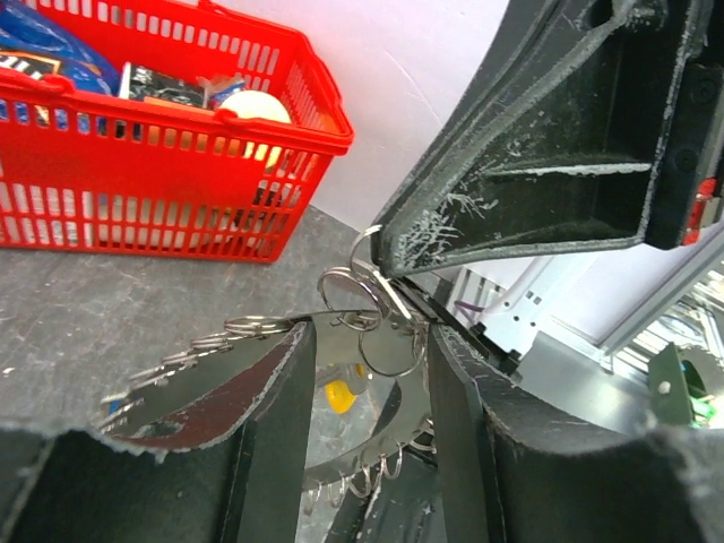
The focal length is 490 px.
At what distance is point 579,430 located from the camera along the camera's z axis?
0.232 feet

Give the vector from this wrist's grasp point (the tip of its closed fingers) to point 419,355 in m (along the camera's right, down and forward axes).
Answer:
(0.015, 0.008, 0.009)

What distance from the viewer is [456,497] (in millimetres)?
96

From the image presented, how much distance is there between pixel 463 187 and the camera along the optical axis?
5.00 inches

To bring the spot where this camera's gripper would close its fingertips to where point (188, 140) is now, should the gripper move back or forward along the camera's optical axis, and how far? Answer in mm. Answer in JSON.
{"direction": "forward", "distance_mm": 380}

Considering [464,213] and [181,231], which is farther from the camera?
[181,231]

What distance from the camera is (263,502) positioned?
3.08 inches

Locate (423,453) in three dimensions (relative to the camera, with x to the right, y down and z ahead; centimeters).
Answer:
(7.3, 21.6, 57.7)

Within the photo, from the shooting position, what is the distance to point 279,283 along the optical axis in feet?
2.297

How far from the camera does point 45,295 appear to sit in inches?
21.93

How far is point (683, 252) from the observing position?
72.8cm

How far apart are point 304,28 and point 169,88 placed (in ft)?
0.798

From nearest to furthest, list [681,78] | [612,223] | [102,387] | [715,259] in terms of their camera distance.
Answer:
1. [681,78]
2. [612,223]
3. [102,387]
4. [715,259]

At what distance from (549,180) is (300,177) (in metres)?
0.483

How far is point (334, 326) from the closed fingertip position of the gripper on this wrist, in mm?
17

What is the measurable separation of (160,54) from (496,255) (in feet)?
2.396

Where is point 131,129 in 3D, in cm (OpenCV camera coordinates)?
(-22.9, -14.1, 49.1)

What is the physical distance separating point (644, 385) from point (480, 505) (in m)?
0.906

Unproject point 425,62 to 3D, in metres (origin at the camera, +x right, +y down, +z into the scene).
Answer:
(0.095, -0.311, 0.724)

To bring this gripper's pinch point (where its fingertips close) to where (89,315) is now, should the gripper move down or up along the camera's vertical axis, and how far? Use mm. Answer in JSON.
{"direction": "down", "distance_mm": 30}

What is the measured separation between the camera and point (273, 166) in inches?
22.99

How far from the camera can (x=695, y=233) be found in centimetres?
14.0

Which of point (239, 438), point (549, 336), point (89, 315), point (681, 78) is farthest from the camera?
point (549, 336)

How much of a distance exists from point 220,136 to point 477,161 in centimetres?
46.4

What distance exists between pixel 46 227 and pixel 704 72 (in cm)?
63.5

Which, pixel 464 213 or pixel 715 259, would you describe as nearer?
pixel 464 213

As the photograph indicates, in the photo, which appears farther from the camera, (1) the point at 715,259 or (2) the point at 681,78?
(1) the point at 715,259
